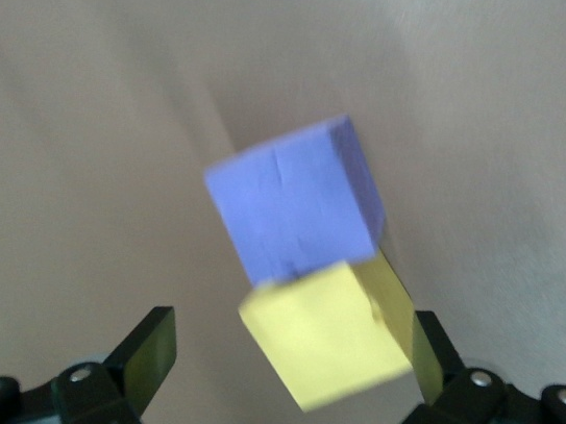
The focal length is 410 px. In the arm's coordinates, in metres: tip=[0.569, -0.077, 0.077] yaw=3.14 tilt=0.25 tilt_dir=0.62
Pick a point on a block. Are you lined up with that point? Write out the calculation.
Block: pixel (297, 199)
Where the gripper would land: (308, 301)
Offset right in the image ≈ -0.003 m
Offset up in the image ≈ 0.049 m
Image right, in the arm's axes = (cos(yaw), sin(yaw)) = (cos(3.14), sin(3.14)) = (-1.000, 0.002)
Image up, in the arm's axes = (-sin(yaw), cos(yaw)) = (-0.002, -1.000)
Move = offset right × image right + offset up × image up = -0.003 × (-1.000, 0.002) + 0.049 × (-0.002, -1.000) = (0.003, -0.049) m
Target = tip + move = (0.569, -0.077) + (0.003, -0.049) = (0.572, -0.126) m
Length of the move = √(0.003² + (-0.049)²) = 0.049 m
Lined up (within 0.02 m)? 0.049 ≥ 0.02, so no
